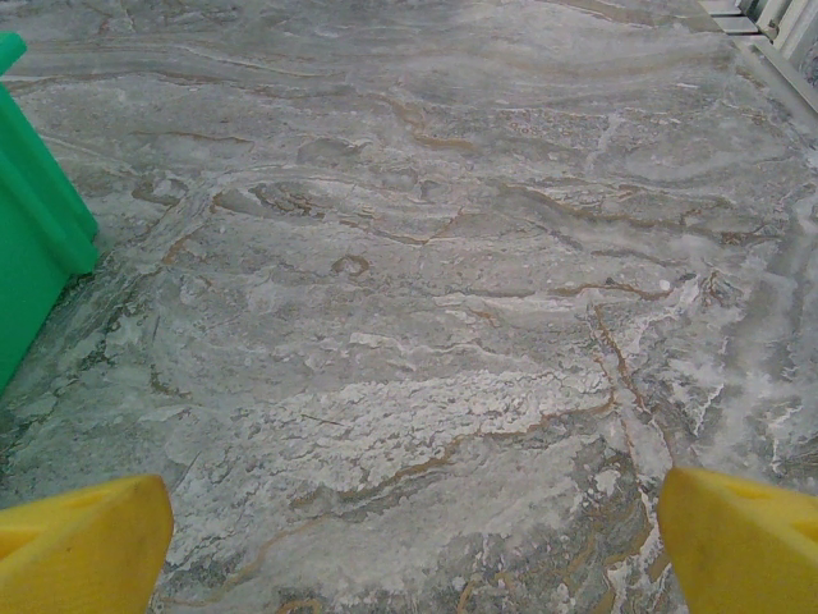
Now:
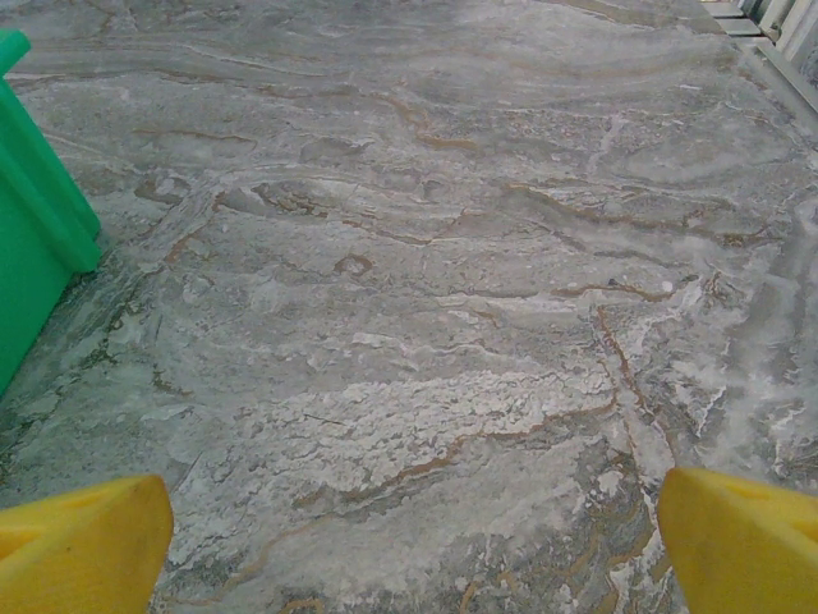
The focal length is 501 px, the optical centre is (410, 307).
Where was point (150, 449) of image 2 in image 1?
[147, 450]
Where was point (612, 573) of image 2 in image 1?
[610, 572]
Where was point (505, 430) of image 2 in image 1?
[502, 429]
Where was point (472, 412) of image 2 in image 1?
[469, 412]
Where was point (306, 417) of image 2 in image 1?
[303, 418]
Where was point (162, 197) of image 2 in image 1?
[160, 198]
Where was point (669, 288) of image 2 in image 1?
[666, 287]
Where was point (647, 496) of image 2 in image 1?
[644, 495]
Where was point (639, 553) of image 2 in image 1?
[637, 551]
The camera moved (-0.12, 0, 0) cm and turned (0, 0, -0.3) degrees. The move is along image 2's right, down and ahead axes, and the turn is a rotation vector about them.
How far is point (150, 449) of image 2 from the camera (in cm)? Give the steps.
Match in image 1: (147, 450)
Lens distortion: small
Without the rotation = (147, 450) rotated by (0, 0, 0.3) degrees = (146, 449)
Parallax in x = 146 − 150 = -4 px, too small to triangulate
Depth by eye ≈ 15.7 cm
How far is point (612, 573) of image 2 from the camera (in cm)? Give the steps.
Match in image 1: (610, 572)
Lens distortion: small
Without the rotation = (610, 572) rotated by (0, 0, 0.3) degrees = (609, 573)
Parallax in x = 609 − 612 = -3 px, too small to triangulate
Depth by eye ≈ 13.5 cm
